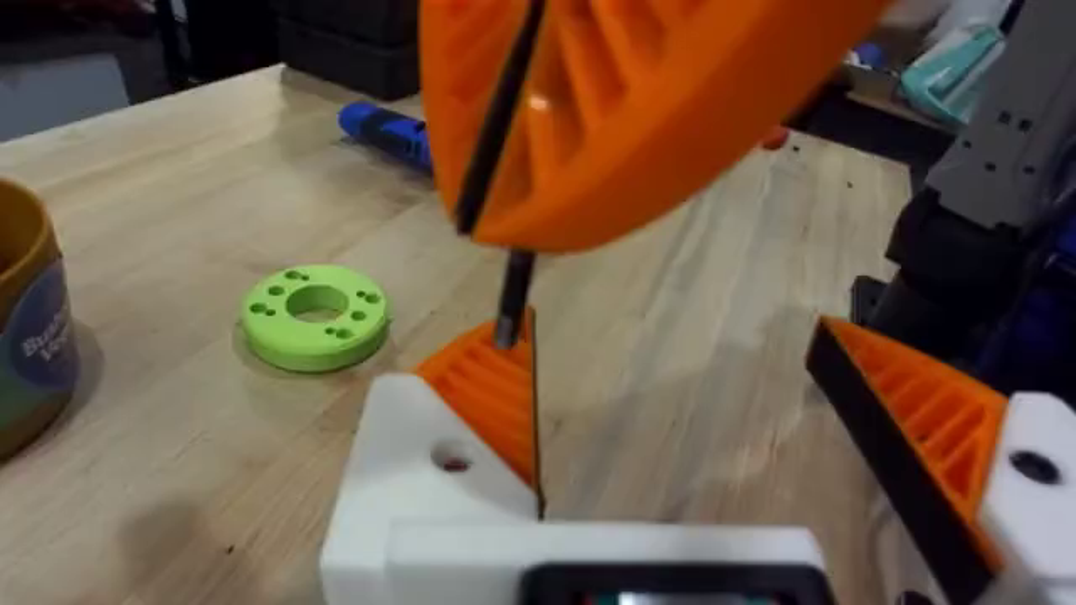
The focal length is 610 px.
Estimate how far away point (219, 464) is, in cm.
31.2
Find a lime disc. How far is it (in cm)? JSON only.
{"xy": [315, 316], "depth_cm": 40.8}
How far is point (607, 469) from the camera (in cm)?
35.3
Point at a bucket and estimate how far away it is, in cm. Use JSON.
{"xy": [31, 320], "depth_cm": 27.1}
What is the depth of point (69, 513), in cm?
28.0
